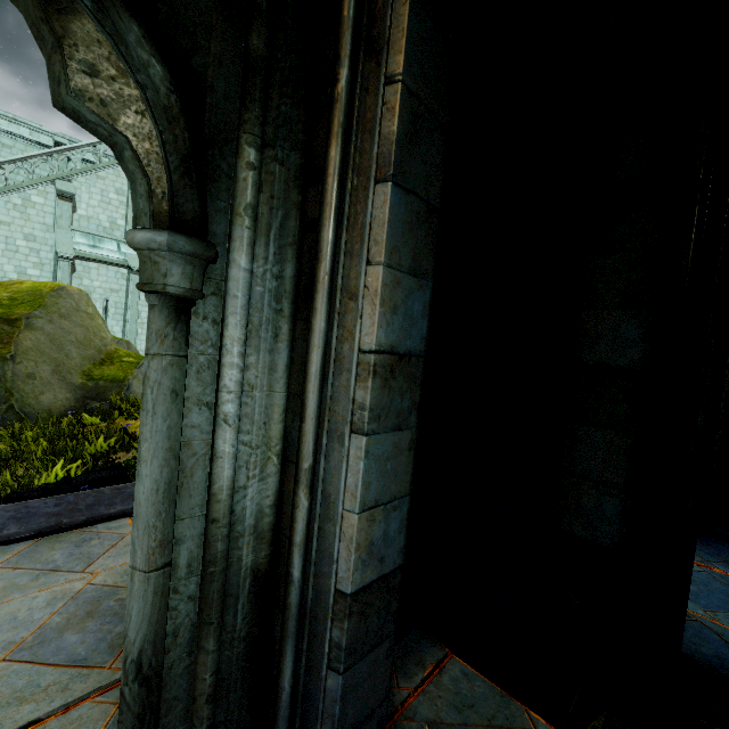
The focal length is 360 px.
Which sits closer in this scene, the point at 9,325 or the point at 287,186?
the point at 287,186

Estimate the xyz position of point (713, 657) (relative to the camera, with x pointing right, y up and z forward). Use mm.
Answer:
(2511, -2109, 2621)

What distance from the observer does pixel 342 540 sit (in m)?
1.43

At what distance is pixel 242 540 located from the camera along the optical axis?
139cm

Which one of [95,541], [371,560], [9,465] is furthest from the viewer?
[9,465]

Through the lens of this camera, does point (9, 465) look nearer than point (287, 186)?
No

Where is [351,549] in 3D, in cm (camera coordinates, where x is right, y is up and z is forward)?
(-5, -72, 141)

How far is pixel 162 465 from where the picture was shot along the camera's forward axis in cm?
128

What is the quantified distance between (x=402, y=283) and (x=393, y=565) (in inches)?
48.2

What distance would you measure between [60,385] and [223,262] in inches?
377

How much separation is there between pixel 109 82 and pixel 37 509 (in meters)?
4.02

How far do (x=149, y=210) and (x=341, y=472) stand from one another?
44.4 inches

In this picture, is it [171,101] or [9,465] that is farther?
[9,465]

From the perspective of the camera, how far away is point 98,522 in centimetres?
347

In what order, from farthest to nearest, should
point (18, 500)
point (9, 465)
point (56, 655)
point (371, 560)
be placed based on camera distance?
point (9, 465), point (18, 500), point (56, 655), point (371, 560)

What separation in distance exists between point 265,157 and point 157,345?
777 mm

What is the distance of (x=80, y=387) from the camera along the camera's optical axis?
8852mm

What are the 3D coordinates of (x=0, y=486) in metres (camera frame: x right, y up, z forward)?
(-4.06, -1.37, 4.07)

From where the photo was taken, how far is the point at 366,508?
143 centimetres

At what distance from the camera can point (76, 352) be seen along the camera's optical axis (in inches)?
370

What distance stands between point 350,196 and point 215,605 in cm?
160

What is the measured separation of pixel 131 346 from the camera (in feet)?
46.4

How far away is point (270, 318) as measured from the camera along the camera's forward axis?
1.37m
